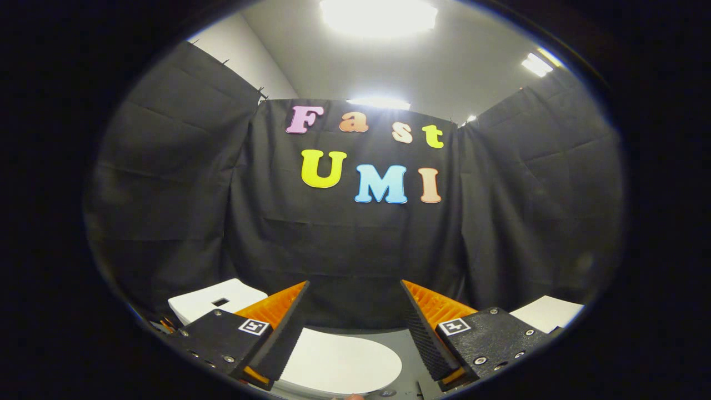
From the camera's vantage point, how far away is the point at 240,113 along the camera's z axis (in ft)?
3.405

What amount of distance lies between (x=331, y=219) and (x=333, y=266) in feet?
1.173

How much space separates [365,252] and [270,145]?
1137 mm

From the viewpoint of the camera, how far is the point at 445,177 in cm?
131.5

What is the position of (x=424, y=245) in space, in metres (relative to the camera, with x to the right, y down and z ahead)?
(0.446, 0.311, 1.209)

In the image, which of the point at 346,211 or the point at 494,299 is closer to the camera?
the point at 494,299

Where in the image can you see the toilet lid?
[339, 363]

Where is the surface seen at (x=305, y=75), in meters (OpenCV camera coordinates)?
(-0.949, -2.568, 2.191)

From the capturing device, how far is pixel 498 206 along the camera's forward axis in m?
0.905

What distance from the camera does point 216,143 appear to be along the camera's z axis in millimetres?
871

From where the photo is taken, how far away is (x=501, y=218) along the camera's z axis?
862mm

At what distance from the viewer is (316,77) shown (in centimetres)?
226.3

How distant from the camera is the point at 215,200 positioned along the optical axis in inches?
35.89

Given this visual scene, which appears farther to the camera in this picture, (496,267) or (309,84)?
(309,84)

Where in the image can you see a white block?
(213, 300)

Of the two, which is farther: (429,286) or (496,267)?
(429,286)

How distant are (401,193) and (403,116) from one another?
0.872 meters

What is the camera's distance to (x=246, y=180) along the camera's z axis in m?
1.100

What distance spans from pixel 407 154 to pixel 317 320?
1593mm
